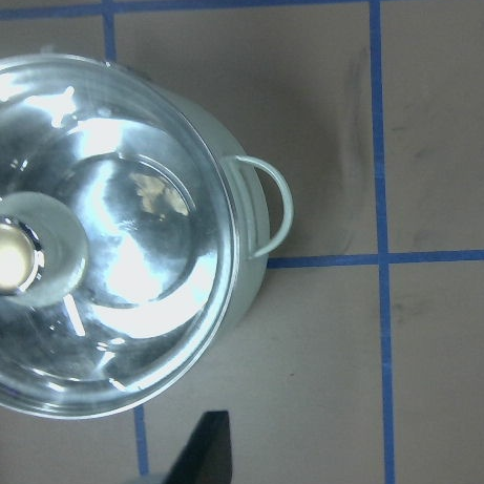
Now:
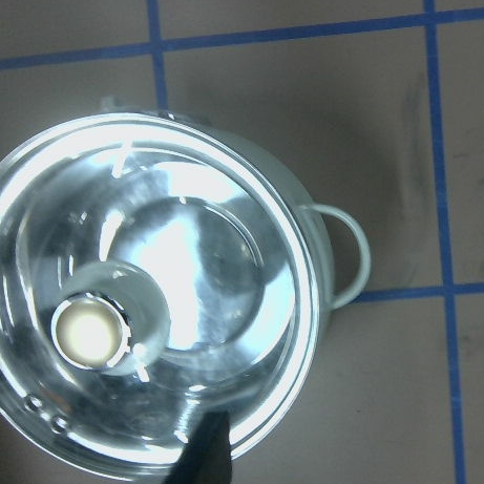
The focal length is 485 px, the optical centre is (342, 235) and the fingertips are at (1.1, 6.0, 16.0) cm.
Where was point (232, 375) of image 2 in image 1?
[159, 333]
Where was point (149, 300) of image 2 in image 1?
[69, 235]
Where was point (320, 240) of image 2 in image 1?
[246, 191]
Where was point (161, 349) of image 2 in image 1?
[76, 286]
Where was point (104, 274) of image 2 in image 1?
[27, 204]
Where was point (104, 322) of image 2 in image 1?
[19, 249]
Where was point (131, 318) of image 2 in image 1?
[47, 249]
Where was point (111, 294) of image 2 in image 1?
[30, 223]
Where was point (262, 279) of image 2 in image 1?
[197, 238]
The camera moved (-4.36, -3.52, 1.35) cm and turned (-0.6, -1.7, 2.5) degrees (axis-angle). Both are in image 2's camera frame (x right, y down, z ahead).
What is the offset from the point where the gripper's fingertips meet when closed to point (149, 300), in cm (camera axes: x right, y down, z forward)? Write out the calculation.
Same point in image 1: (69, 235)
Lens distortion: small
With the camera's turn undone = (69, 235) rotated by (0.6, 1.7, -2.5) degrees = (88, 241)
Parallax in x = 88 - 149 = -61 px
Pixels from centre = 88 - 342 = -254 px
Depth = (focal length * move right - pixels from centre * move ahead) / parallax = (485 * (-4.36) - (-254) * 1.35) / (-61) = (-2114.6 - (-342.9)) / (-61) = -1771.7 / (-61) = 29.0 cm
Right of the camera = (x - centre x) * depth / focal length = (149 - 342) * 29.0 / 485 = -11.5 cm
Down from the camera = (y - centre y) * depth / focal length = (300 - 235) * 29.0 / 485 = 3.9 cm
Offset = (right, down, depth) - fingertips = (-11.5, 3.9, 29.0) - (1.1, 6.0, 16.0) = (-12.6, -2.1, 13.0) cm
Would the fingertips close on that exact spot? no
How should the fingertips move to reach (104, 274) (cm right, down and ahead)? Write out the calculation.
Same point in image 1: (27, 204)
Lens distortion: small
With the camera's turn undone = (27, 204) rotated by (0.6, 1.7, -2.5) degrees = (46, 213)
Parallax in y = 213 - 274 = -61 px
Pixels from centre = 213 - 235 = -22 px
Depth = (focal length * move down - pixels from centre * move ahead) / parallax = (485 * (-3.52) - (-22) * 1.35) / (-61) = (-1707.2 - (-29.7)) / (-61) = -1677.5 / (-61) = 27.5 cm
Right of the camera = (x - centre x) * depth / focal length = (104 - 342) * 27.5 / 485 = -13.5 cm
Down from the camera = (y - centre y) * depth / focal length = (274 - 235) * 27.5 / 485 = 2.2 cm
Offset = (right, down, depth) - fingertips = (-13.5, 2.2, 27.5) - (1.1, 6.0, 16.0) = (-14.6, -3.8, 11.5) cm
Would the fingertips close on that exact spot? no
